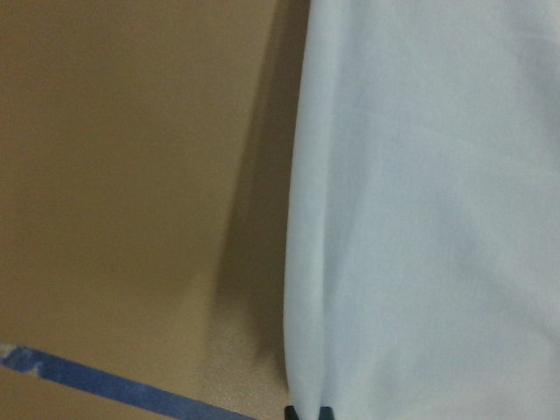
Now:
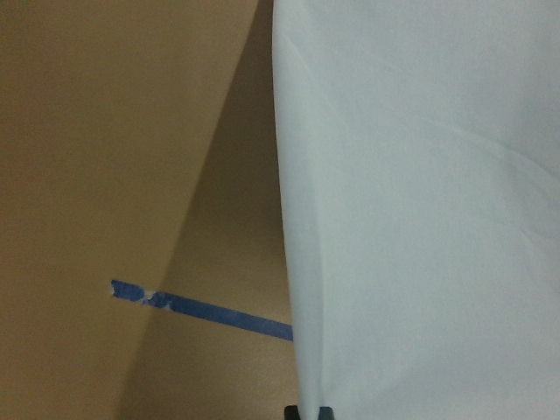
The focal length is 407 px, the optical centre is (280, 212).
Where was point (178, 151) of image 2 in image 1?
[72, 133]
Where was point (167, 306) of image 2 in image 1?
[34, 371]
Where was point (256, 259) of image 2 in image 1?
[183, 310]
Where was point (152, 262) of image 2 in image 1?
[15, 300]
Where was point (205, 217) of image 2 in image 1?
[107, 239]
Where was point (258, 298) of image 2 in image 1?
[180, 368]
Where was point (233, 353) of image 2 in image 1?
out of view
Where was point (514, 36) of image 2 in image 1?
out of view
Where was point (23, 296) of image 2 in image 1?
out of view
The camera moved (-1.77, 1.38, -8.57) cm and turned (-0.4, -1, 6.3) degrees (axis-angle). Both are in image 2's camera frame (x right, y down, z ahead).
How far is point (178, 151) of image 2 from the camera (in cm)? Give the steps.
Match in image 1: (72, 133)
Lens distortion: small
Without the rotation = (72, 133) rotated by (0.4, 1, -6.3) degrees = (73, 154)
Shift in x = 73 − 178 = -105 px
Pixels from centre = 73 − 280 = -207 px
Depth = (focal length × move right − pixels from centre × move ahead) ÷ shift = (407 × (-1.77) − (-207) × (-8.57)) ÷ (-105) = (-720.39 − 1773.99) ÷ (-105) = -2494.38 ÷ (-105) = 23.8 cm
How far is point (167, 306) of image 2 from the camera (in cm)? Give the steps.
Match in image 1: (34, 371)
Lens distortion: small
Without the rotation = (34, 371) rotated by (0.4, 1, -6.3) degrees = (63, 391)
Shift in x = 63 − 167 = -104 px
Pixels from centre = 63 − 280 = -217 px
Depth = (focal length × move right − pixels from centre × move ahead) ÷ shift = (407 × (-1.77) − (-217) × (-8.57)) ÷ (-104) = (-720.39 − 1859.69) ÷ (-104) = -2580.08 ÷ (-104) = 24.8 cm
